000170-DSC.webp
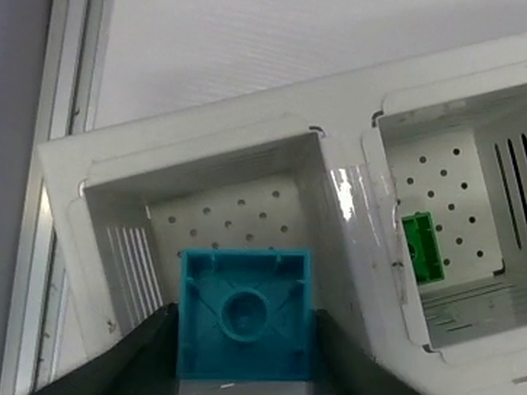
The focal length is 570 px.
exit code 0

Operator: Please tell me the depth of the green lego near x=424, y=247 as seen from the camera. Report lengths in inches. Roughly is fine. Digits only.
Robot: 11
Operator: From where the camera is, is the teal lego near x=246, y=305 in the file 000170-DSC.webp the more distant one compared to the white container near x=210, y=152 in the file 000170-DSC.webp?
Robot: no
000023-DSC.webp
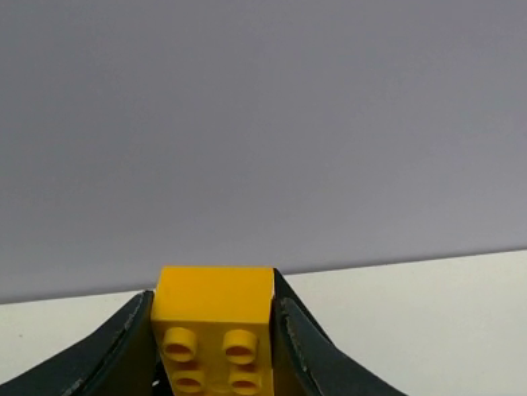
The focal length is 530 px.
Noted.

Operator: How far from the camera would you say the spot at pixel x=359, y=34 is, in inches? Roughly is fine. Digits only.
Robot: 10
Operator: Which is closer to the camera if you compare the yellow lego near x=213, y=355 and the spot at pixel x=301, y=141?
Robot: yellow lego near x=213, y=355
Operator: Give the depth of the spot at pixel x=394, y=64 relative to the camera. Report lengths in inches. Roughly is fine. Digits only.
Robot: 10
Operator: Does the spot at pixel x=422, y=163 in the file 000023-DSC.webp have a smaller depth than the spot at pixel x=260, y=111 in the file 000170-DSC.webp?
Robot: no
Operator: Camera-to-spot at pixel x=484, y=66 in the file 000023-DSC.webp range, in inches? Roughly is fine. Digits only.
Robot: 11
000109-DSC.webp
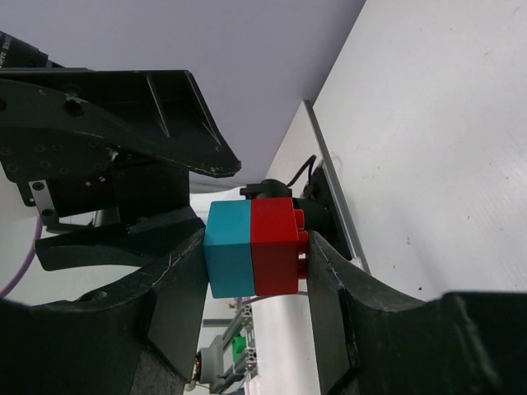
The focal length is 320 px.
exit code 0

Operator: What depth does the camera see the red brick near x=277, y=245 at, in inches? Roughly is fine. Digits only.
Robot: 5
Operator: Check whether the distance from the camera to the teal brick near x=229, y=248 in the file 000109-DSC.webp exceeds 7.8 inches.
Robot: no
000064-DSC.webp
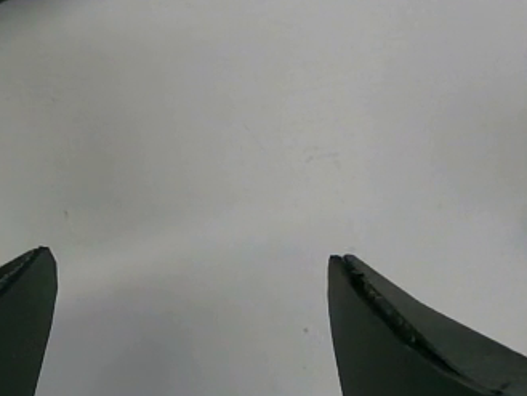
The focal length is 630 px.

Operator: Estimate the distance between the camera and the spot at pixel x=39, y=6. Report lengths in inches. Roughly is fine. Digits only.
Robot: 14
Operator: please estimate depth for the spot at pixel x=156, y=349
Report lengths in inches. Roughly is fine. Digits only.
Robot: 14
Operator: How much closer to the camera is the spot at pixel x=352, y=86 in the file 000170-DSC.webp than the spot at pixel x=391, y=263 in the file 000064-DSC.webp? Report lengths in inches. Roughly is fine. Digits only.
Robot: 10
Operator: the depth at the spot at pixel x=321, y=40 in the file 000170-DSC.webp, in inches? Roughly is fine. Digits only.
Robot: 12
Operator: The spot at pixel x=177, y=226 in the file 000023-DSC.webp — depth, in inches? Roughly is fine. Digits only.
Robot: 13
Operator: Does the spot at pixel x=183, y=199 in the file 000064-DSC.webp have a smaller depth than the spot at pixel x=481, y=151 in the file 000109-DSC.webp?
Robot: no
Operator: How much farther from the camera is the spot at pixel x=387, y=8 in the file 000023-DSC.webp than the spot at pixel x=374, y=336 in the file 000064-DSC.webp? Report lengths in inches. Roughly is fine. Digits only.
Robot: 5
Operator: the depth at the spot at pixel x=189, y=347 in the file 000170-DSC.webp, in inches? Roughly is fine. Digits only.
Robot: 5
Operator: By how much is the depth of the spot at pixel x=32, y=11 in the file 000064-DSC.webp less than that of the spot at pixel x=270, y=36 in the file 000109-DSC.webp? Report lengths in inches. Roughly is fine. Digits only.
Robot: 10
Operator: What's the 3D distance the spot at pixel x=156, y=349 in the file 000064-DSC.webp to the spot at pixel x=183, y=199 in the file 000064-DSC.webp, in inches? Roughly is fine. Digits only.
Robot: 3
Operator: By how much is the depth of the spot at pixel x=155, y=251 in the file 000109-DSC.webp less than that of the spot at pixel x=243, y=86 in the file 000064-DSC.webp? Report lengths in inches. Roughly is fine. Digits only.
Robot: 8
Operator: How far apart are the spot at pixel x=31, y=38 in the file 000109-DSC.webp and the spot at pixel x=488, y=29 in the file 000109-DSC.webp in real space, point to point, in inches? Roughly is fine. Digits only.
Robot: 27
